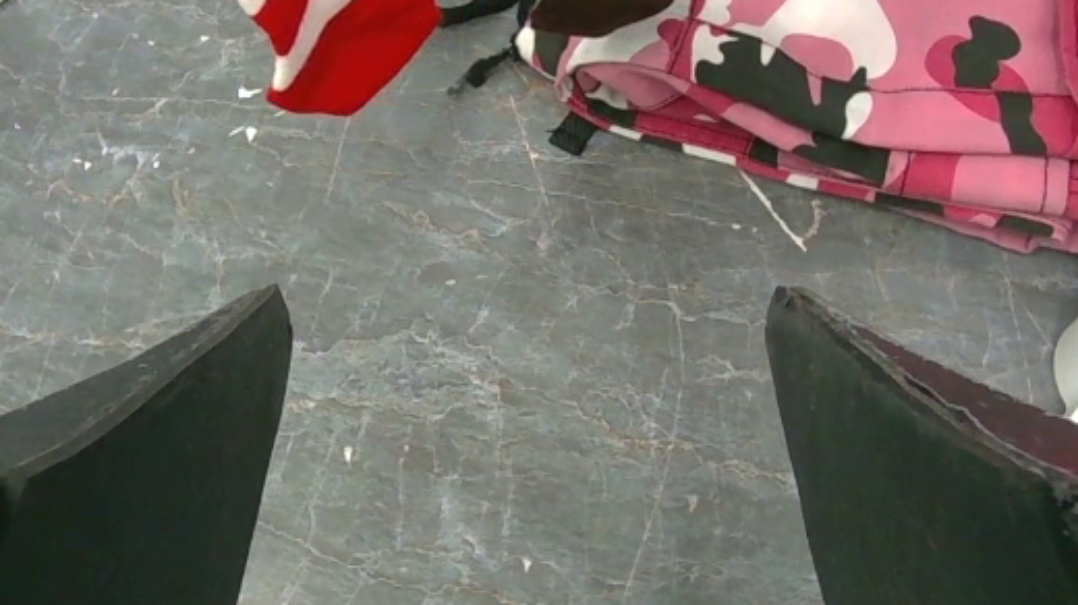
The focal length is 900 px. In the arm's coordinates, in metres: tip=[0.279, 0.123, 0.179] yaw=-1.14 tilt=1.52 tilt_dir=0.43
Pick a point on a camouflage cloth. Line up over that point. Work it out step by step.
Camouflage cloth: pixel (958, 65)
Going straight down, the gripper lands at: (559, 571)
Error right in the image ≈ 0.162 m
Error up in the image ≈ 0.178 m
Image right, in the arm's axes = (cos(yaw), sin(yaw)) = (cos(-1.14), sin(-1.14)) = (0.418, -0.909)
Image up, in the arm's axes = (-sin(yaw), cos(yaw)) = (0.909, 0.418)
Move = error right · image right + error up · image up = 0.162 · (0.418, -0.909) + 0.178 · (0.909, 0.418) = (0.230, -0.073) m
Goal = tip + move = (0.279, 0.123) + (0.230, -0.073) = (0.509, 0.050) m
Distance to move = √(0.230² + (-0.073)²) = 0.241 m
Lined up before the move (within 0.02 m)? 0.241 ≥ 0.02, so no
